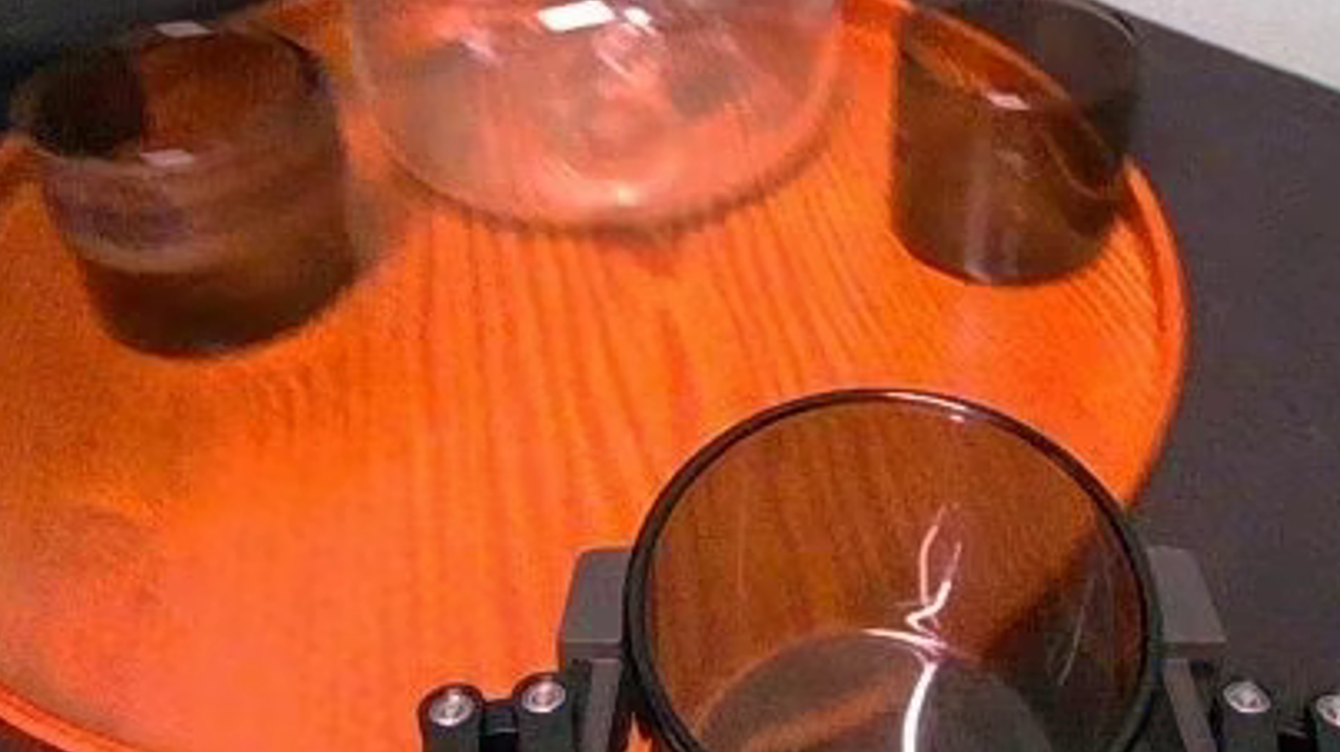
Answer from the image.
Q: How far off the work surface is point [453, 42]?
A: 2.4 in
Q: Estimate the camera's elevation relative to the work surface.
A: 8.8 in
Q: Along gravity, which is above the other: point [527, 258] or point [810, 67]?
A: point [810, 67]
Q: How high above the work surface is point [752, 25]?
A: 2.3 in
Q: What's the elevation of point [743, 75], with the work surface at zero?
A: 1.9 in
